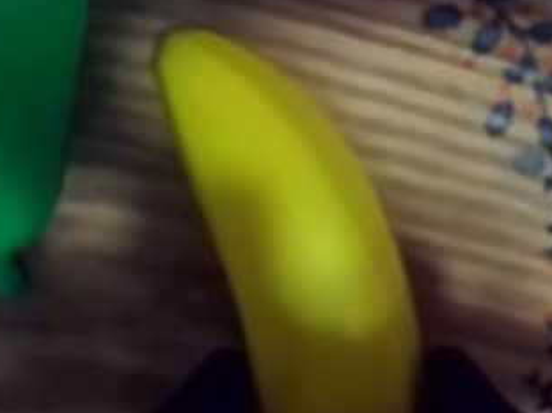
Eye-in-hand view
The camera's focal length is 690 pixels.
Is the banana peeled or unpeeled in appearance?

The banana looks unpeeled.

Say the depth of the curved yellow toy banana at (288, 245).

0.112 m

Are the camera and the point at (128, 187) more than 0.074 m apart?

yes

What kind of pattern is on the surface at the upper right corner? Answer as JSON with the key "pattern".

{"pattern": "floral or leafy sprigs"}

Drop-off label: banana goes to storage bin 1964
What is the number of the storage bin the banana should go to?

Bin 1964

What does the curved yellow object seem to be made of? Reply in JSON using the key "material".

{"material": "plastic"}

